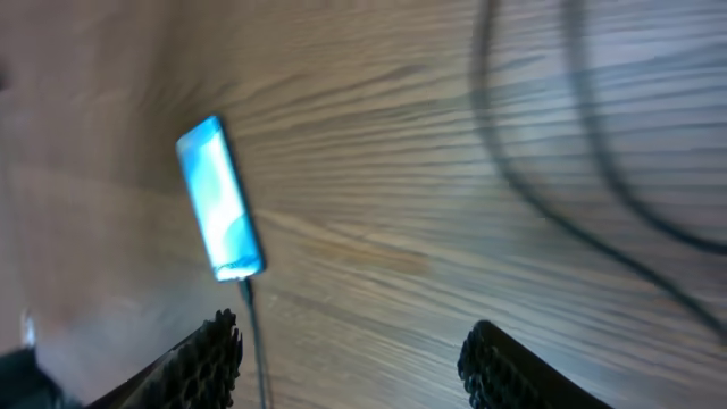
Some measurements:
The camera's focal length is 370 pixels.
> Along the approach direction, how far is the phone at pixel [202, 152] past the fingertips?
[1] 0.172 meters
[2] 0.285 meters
[2] 0.285 meters
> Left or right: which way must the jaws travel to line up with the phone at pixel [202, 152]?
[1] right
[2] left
[2] left
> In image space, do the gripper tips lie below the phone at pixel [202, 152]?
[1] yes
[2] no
[1] yes
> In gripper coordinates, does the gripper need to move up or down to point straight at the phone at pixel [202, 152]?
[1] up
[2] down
[2] down
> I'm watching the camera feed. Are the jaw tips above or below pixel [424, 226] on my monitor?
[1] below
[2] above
[1] below
